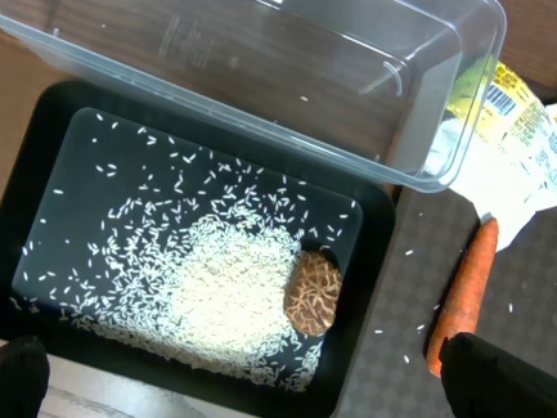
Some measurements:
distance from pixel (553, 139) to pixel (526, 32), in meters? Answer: 0.106 m
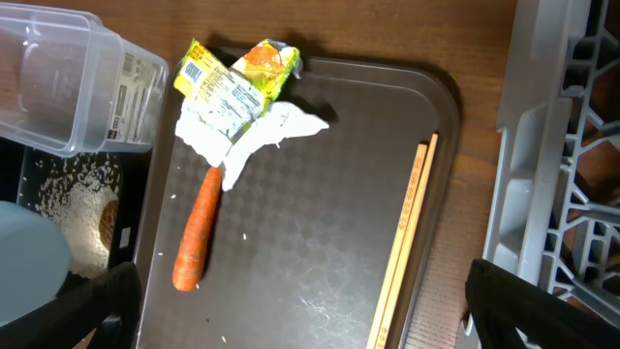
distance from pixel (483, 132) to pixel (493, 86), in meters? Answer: 0.036 m
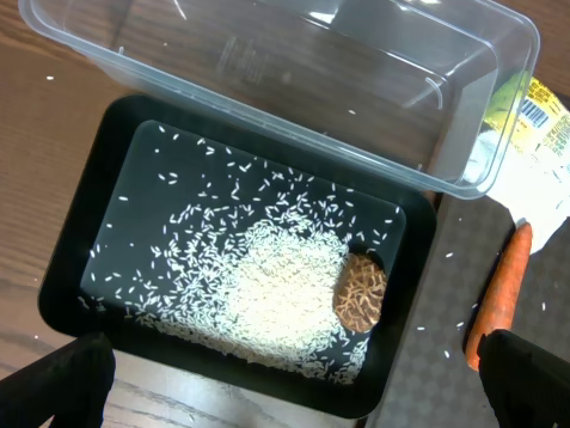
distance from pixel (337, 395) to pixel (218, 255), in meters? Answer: 0.157 m
